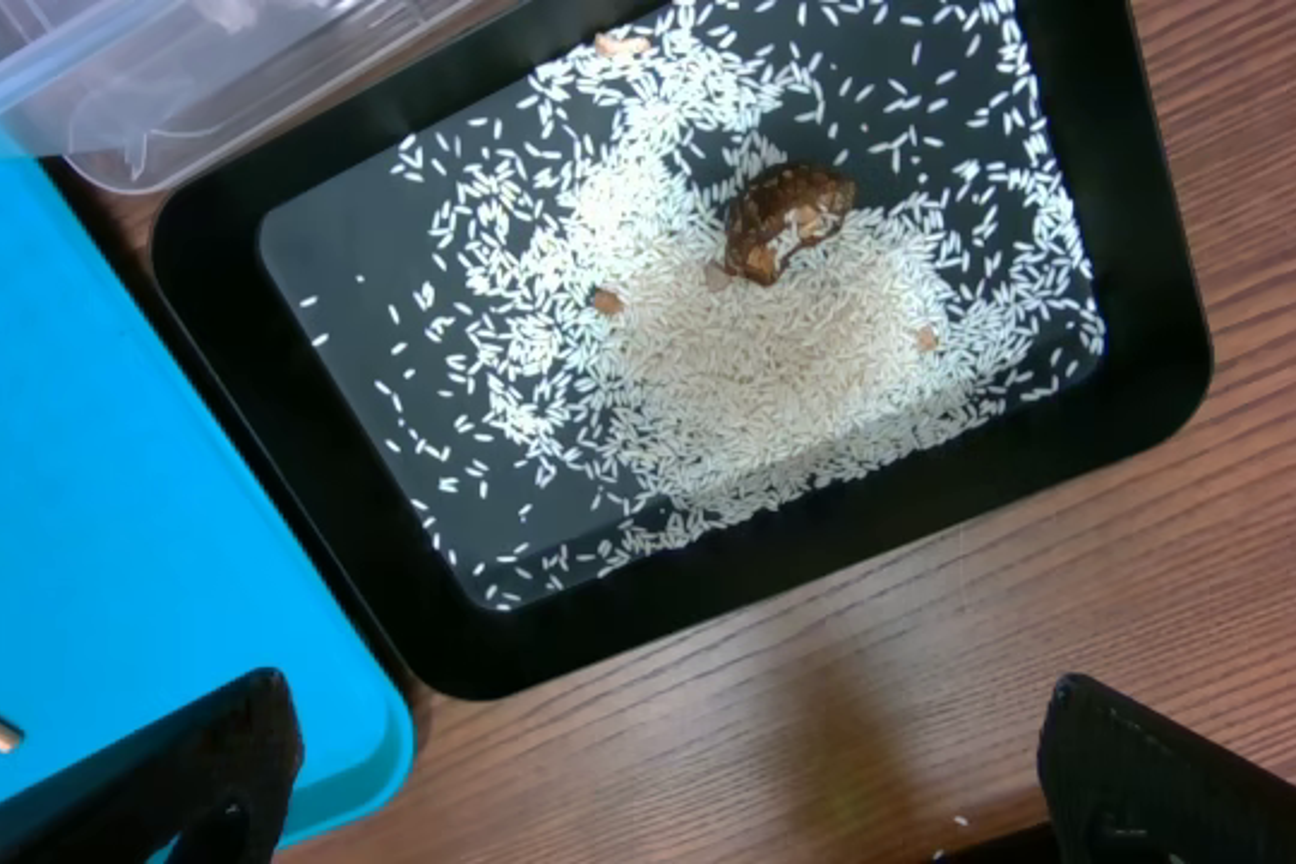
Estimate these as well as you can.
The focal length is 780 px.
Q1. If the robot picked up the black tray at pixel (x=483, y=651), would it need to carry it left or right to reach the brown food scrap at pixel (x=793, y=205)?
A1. right

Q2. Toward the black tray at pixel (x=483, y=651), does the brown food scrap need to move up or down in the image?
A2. down

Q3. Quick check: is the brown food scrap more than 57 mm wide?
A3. no

